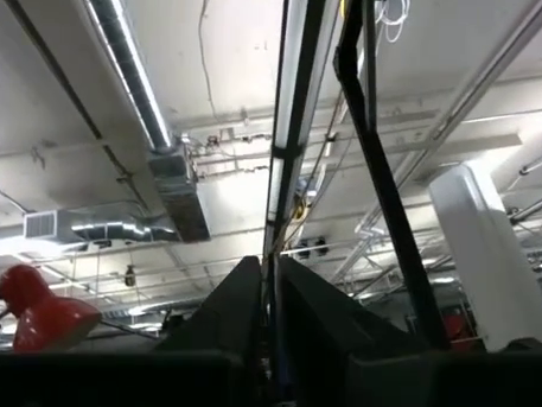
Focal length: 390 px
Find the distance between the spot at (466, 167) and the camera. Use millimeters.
Looking through the camera, the spot at (466, 167) is about 3355 mm away.
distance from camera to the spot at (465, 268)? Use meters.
Seen from the camera, the spot at (465, 268) lies at a depth of 3.298 m.
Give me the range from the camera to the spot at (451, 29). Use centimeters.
The distance between the lens and the spot at (451, 29) is 238.3 cm.
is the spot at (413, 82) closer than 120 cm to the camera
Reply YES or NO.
NO.
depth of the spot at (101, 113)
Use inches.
In this image, the depth of the spot at (101, 113) is roughly 111.3 in.
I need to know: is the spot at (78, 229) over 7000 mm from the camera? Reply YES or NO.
NO.
